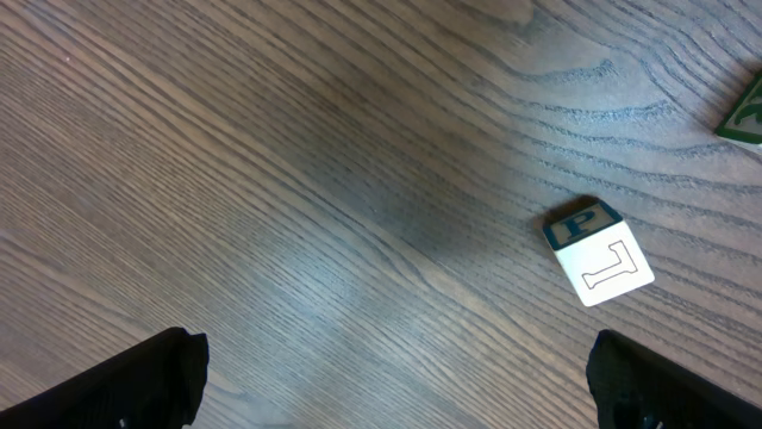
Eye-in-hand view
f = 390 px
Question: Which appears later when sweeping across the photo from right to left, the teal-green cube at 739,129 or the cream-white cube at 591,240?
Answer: the cream-white cube

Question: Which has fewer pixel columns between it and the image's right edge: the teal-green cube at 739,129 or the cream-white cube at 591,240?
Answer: the teal-green cube

